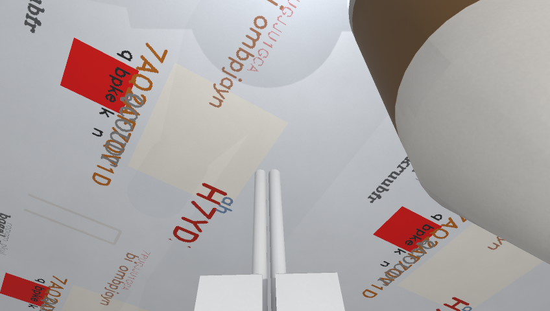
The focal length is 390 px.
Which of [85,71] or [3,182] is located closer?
[85,71]

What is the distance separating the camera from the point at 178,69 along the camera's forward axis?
224 mm

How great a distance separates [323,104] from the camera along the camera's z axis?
9.22 inches

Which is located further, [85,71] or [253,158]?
[253,158]

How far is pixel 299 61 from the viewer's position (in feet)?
0.720

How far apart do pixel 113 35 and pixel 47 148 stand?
0.098 metres

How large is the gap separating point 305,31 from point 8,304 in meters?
0.363

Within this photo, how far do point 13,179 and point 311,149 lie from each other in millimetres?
210

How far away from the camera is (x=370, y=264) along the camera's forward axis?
31.2 centimetres

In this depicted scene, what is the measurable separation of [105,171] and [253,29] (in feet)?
0.470

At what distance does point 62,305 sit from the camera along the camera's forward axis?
1.167 feet

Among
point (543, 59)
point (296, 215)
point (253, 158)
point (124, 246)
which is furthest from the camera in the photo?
point (124, 246)

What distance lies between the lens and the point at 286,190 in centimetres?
27.2

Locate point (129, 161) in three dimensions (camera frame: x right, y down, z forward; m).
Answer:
(-0.098, 0.004, 0.262)

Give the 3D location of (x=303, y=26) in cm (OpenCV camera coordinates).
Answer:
(1.5, -6.9, 20.8)

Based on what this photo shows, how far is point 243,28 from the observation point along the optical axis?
0.210 meters

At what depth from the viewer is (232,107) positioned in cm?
23.7

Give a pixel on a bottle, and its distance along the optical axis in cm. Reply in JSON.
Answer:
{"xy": [469, 104], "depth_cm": 8.2}
